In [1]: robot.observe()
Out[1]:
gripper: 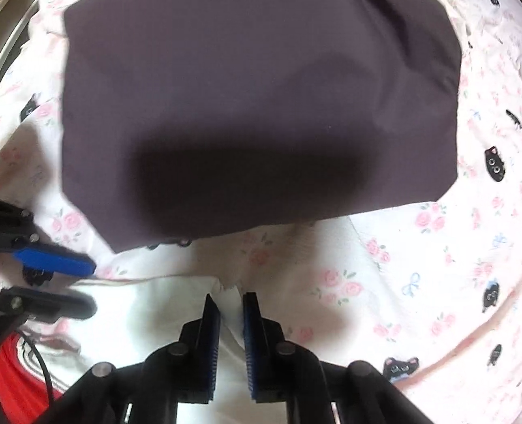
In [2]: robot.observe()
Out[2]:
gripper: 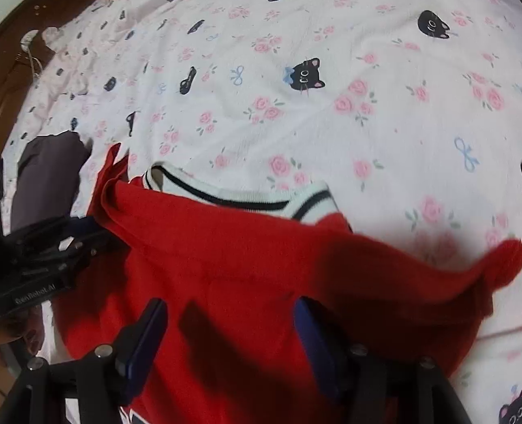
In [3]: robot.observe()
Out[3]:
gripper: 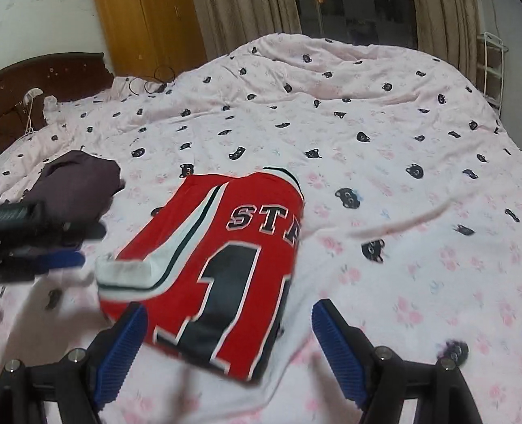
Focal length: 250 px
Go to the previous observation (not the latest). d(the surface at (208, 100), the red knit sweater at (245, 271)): 5.9 inches
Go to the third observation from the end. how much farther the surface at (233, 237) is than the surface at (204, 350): 4.0 inches
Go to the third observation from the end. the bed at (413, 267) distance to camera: 7.2 inches
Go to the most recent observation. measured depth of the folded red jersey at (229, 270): 7.1 inches
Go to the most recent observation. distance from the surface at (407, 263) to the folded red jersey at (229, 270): 6.5 inches
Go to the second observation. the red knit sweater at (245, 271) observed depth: 4.6 inches
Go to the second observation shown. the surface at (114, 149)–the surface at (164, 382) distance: 10.0 inches
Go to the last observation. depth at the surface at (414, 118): 18.9 inches
